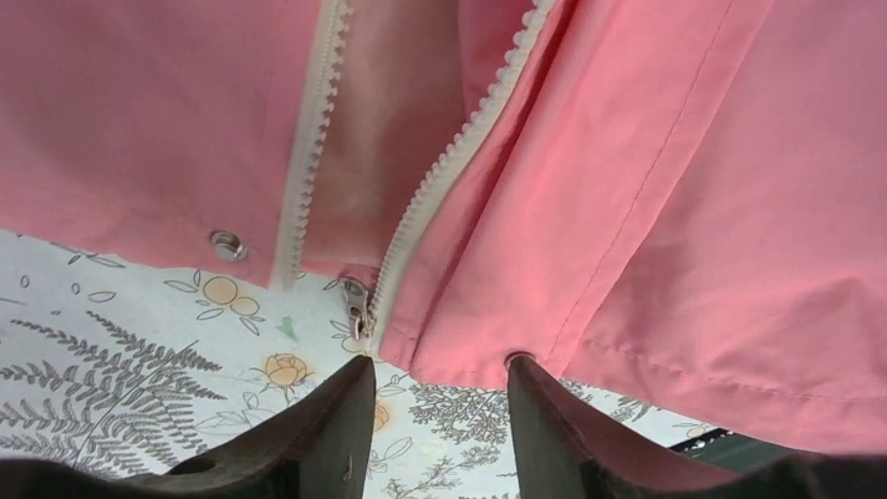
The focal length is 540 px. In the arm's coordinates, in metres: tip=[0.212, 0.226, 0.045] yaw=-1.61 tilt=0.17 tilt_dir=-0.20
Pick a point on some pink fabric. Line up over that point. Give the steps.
Pink fabric: at (693, 234)
Where the gripper would land: (440, 331)
Offset right in the image: about 0.066 m
Offset up in the image: about 0.034 m
Image right, in the arm's axes = (cos(yaw), sin(yaw)) = (cos(-1.61), sin(-1.61)) = (-0.039, -0.999)
Image up, in the arm's axes = (-sin(yaw), cos(yaw)) = (0.999, -0.039)
Move = offset right * image right + offset up * image up = 0.066 * (-0.039, -0.999) + 0.034 * (0.999, -0.039) = (0.031, -0.067) m
Target = tip + move = (0.212, 0.226) + (0.031, -0.067) = (0.243, 0.159) m
Distance to move = sqrt(0.031^2 + (-0.067)^2) = 0.074 m
Lined up before moving (within 0.02 m)? 0.074 >= 0.02, so no
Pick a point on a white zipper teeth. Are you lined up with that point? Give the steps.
White zipper teeth: at (459, 153)
Where the gripper would land: (440, 331)
Offset right in the image: about 0.005 m
Offset up in the image: about 0.060 m
Image right, in the arm's axes = (cos(yaw), sin(yaw)) = (cos(-1.61), sin(-1.61)) = (-0.039, -0.999)
Image up, in the arm's axes = (-sin(yaw), cos(yaw)) = (0.999, -0.039)
Move = offset right * image right + offset up * image up = 0.005 * (-0.039, -0.999) + 0.060 * (0.999, -0.039) = (0.060, -0.007) m
Target = tip + move = (0.212, 0.226) + (0.060, -0.007) = (0.272, 0.219) m
Distance to move = sqrt(0.060^2 + (-0.007)^2) = 0.060 m
Lined up (within 0.02 m)? 0.060 >= 0.02, so no
